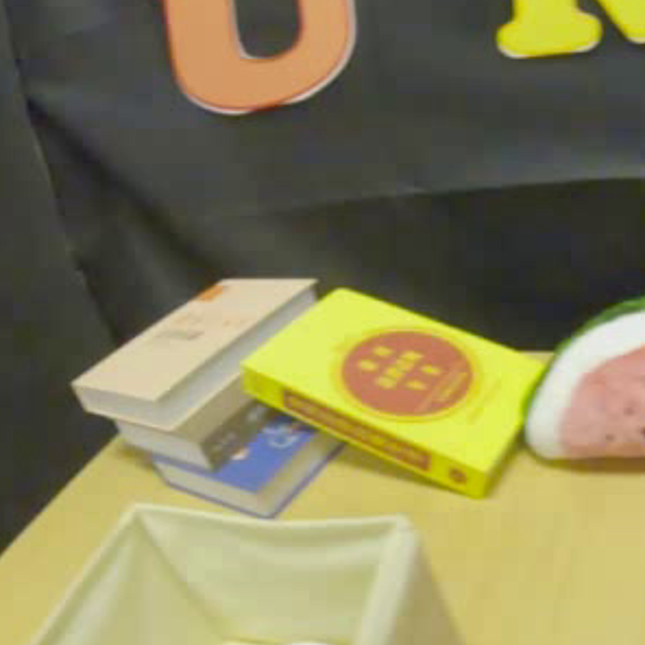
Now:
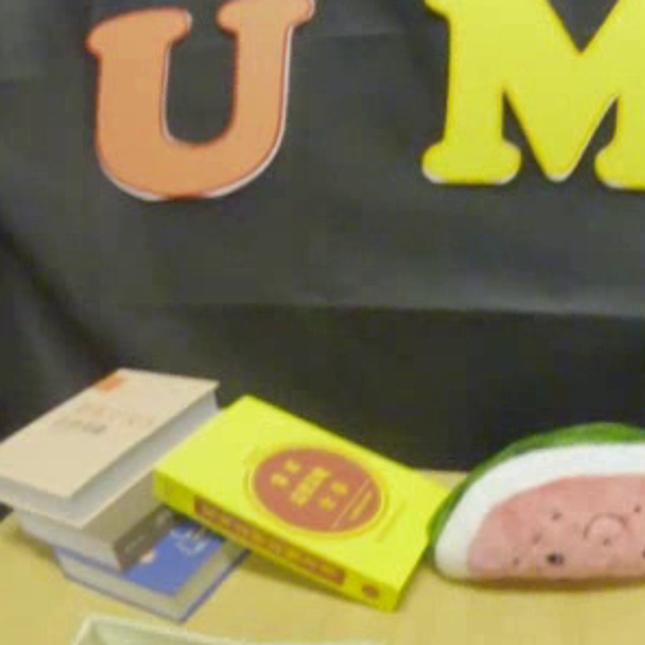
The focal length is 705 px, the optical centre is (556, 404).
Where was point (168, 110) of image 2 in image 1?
[239, 29]
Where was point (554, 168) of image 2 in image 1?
[637, 32]
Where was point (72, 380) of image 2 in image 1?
[182, 297]
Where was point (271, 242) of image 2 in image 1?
[359, 139]
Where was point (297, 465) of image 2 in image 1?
[387, 349]
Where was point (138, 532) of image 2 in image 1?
[227, 430]
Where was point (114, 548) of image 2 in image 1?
[202, 447]
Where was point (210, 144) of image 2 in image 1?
[285, 54]
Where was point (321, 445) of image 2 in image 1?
[413, 328]
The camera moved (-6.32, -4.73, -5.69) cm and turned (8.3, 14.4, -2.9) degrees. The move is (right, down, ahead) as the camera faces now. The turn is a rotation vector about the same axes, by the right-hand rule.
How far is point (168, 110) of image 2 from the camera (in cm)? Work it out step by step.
Match in image 1: (239, 29)
Lens distortion: too large to triangulate
Depth by eye ≈ 73.6 cm
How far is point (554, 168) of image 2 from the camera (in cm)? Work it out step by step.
Match in image 1: (637, 32)
Lens distortion: too large to triangulate
Depth by eye ≈ 78.0 cm
